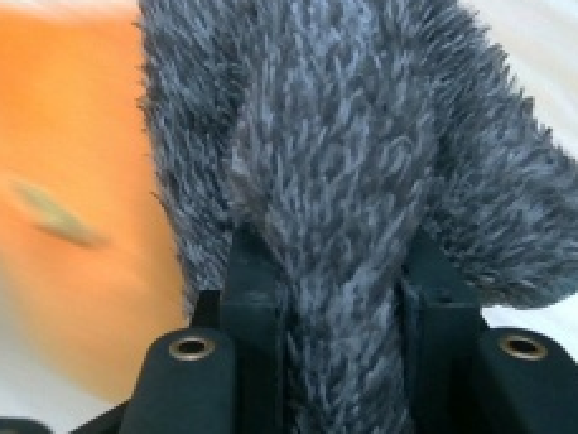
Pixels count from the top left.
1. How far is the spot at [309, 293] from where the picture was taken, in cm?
~7.8 cm
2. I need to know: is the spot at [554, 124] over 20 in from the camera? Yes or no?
no
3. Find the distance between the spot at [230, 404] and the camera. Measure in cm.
~6.0 cm
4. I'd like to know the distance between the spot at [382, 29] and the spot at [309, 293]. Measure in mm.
~40 mm
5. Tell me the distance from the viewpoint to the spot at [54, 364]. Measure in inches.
~8.1 in
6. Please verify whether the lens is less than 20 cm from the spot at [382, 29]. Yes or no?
yes
